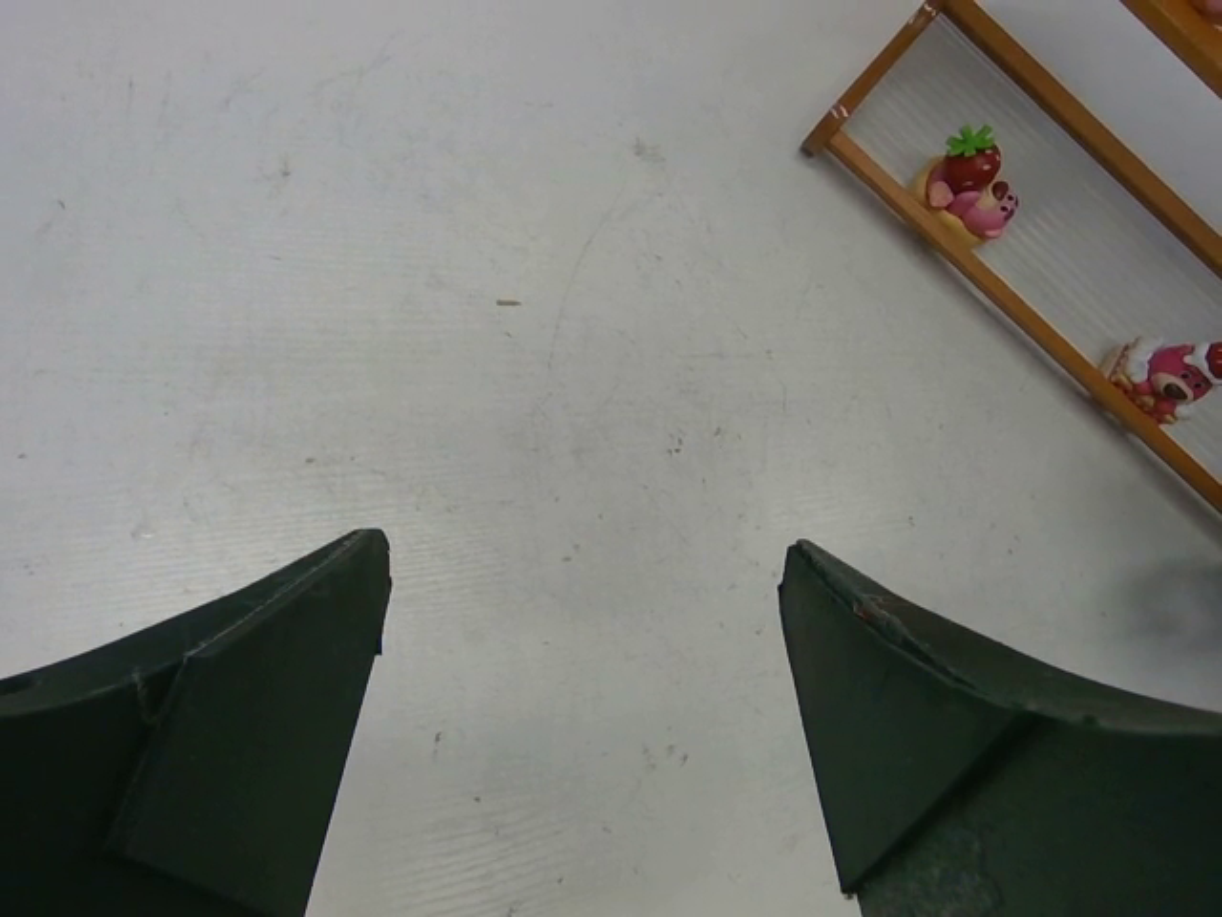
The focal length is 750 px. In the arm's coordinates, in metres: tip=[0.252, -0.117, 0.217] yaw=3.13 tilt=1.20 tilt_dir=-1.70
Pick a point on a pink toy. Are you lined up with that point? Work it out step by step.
Pink toy: pixel (1165, 381)
Spot straight below the gripper: (466, 629)
Offset right in the image ≈ 0.393 m
Offset up in the image ≈ 0.154 m
Image right, in the arm's axes = (cos(yaw), sin(yaw)) = (cos(3.13), sin(3.13)) = (-1.000, 0.012)
Image up, in the arm's axes = (-sin(yaw), cos(yaw)) = (-0.012, -1.000)
Move = offset right × image right + offset up × image up = 0.393 × (-1.000, 0.012) + 0.154 × (-0.012, -1.000) = (-0.395, -0.149) m
Target = tip + move = (0.252, -0.117) + (-0.395, -0.149) = (-0.143, -0.266) m
Distance to move = √((-0.395)² + (-0.149)²) = 0.422 m
Lined up (within 0.02 m)? 0.422 ≥ 0.02, so no
